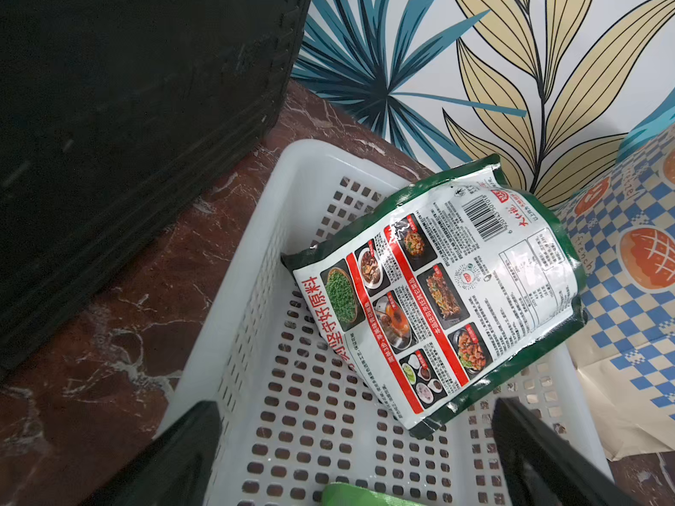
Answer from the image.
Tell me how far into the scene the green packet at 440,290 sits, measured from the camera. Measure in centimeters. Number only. 23.0
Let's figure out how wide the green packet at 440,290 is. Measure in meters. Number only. 0.200
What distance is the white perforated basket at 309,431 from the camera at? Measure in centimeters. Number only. 21.3
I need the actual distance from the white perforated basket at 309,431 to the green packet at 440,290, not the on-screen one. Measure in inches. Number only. 5.6
